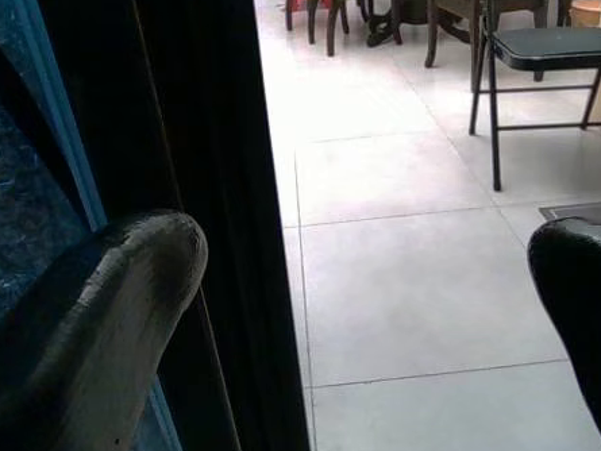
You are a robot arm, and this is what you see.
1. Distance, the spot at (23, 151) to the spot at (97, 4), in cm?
about 6.4 centimeters
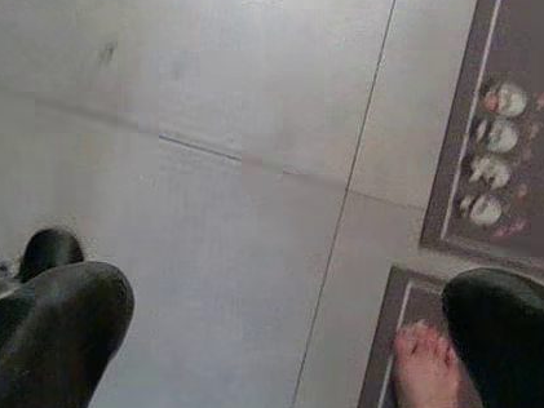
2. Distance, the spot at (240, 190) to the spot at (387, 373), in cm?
about 28.3 centimeters
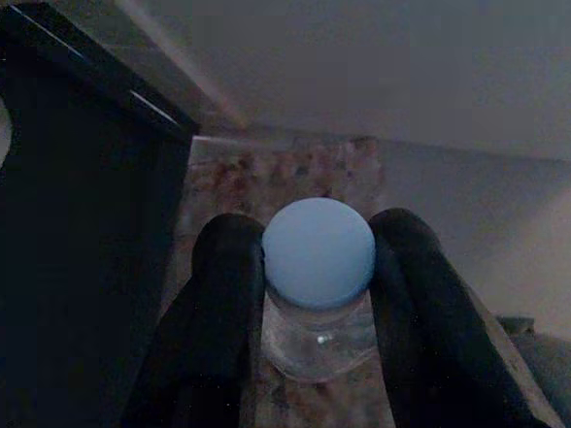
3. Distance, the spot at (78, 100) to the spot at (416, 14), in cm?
about 37.8 centimeters
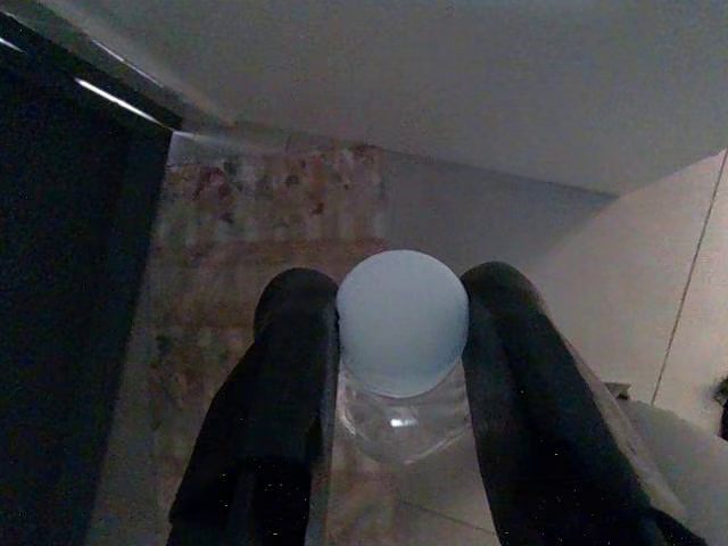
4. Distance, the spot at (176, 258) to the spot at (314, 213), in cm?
about 22.4 centimeters
